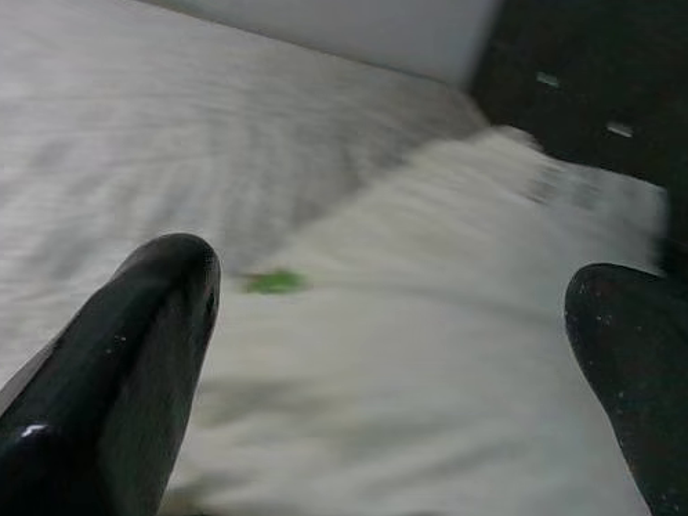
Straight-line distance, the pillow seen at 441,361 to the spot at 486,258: 109 mm.
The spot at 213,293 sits 103 mm from the camera.
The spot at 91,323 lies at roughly 71 mm from the camera.
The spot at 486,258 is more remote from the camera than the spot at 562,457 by 107 mm.
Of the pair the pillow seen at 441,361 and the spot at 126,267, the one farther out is the pillow seen at 441,361.
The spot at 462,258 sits 401 mm from the camera.
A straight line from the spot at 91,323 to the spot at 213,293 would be 33 mm long.
